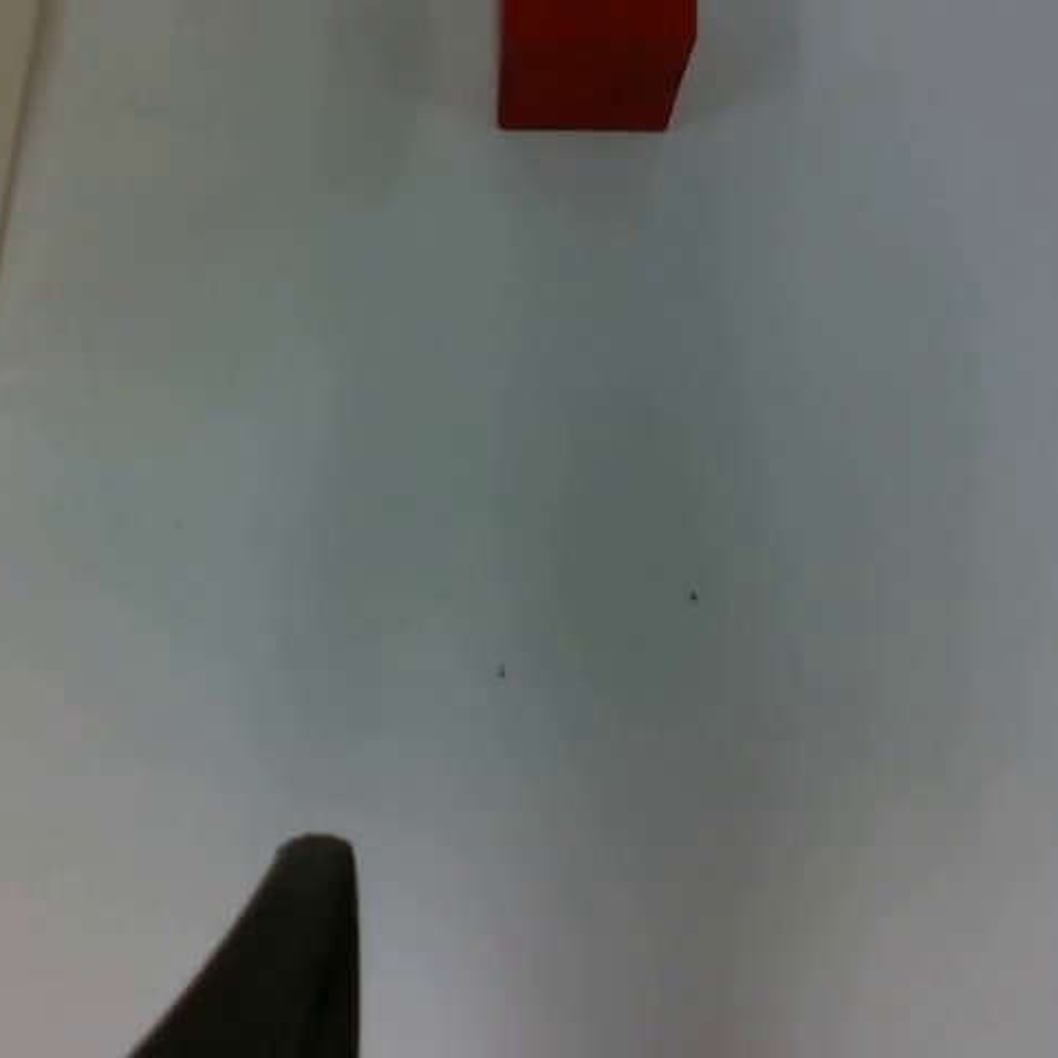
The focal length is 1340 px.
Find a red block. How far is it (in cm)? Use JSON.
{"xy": [585, 65], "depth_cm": 35.8}
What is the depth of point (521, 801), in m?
0.361
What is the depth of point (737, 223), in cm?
39.2
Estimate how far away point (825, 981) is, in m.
0.350
